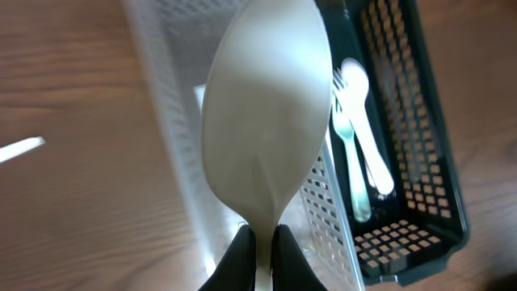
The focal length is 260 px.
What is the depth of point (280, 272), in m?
0.061
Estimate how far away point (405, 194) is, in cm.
31.7
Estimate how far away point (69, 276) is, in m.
0.279
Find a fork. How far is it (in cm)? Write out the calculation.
Position in the image: (343, 128)
Opposite edges: (336, 98), (365, 221)
Span in the image = √((365 - 336)² + (221 - 98)²) = 126 px
Actual span ≈ 15.3 cm
Distance from the camera = focal length · actual span / span in the image = 260 · 15.3 / 126 = 31.6 cm
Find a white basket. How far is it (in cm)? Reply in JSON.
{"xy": [178, 25], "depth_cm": 29.2}
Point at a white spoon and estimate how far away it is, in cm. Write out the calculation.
Position in the image: (352, 96)
Opposite edges: (346, 59), (379, 192)
Span in the image = √((379 - 346)² + (192 - 59)²) = 137 px
Actual span ≈ 16.5 cm
Distance from the camera = focal length · actual span / span in the image = 260 · 16.5 / 137 = 31.3 cm
